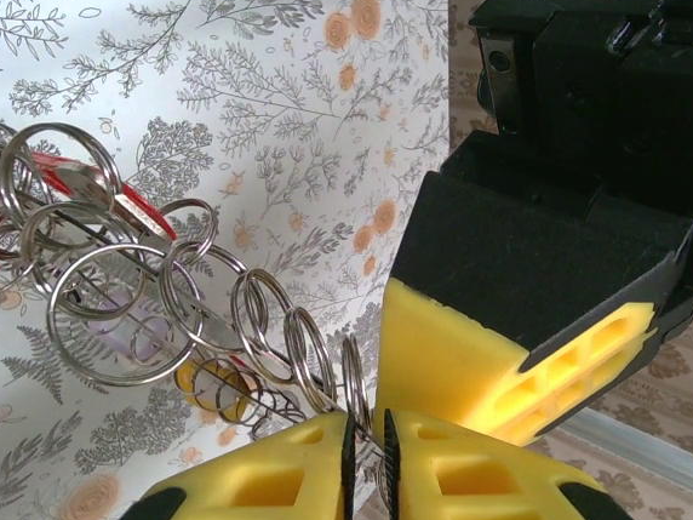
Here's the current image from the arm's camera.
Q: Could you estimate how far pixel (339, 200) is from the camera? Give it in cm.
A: 45.1
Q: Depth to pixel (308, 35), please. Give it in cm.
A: 36.1
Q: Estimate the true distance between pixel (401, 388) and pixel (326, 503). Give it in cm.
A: 4.5
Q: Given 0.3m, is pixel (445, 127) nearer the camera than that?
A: nope
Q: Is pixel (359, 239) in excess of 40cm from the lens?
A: yep
